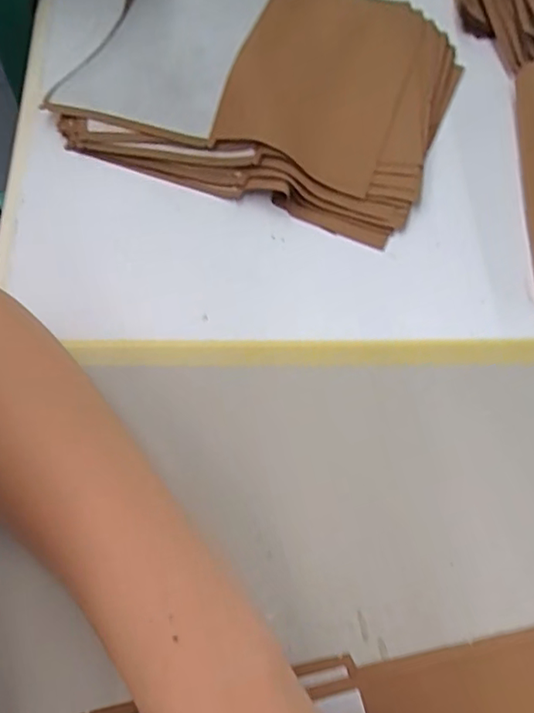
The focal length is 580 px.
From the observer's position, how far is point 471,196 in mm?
373

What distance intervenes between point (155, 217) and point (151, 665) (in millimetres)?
269

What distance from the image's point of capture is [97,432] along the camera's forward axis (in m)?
0.233

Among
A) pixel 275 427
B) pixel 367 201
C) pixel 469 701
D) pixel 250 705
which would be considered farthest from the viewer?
pixel 367 201

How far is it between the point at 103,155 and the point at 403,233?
19.7cm

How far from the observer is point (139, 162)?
0.373 m

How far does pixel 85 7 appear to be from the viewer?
44.5cm

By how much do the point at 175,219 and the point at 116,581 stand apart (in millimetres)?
242

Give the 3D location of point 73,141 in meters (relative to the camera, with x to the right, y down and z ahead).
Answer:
(-0.126, -0.139, 0.374)

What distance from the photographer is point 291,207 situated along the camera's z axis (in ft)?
1.186

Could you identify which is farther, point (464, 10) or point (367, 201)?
point (464, 10)

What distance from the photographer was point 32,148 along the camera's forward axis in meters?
0.370

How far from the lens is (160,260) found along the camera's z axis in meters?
0.371

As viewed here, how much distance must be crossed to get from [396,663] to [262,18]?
390mm

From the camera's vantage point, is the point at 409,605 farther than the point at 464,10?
No

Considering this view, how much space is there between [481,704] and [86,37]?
47.1 centimetres

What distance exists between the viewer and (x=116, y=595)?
0.626 feet

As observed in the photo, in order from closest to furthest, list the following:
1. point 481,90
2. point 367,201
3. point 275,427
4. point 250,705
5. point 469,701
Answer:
point 250,705 < point 469,701 < point 275,427 < point 367,201 < point 481,90

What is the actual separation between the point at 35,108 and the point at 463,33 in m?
0.311

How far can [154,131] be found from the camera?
371 mm

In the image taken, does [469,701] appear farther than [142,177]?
No

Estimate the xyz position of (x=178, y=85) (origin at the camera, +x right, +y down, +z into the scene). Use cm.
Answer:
(-6.0, -17.9, 39.0)

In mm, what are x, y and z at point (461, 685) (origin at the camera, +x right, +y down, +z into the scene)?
(83, 142, 248)
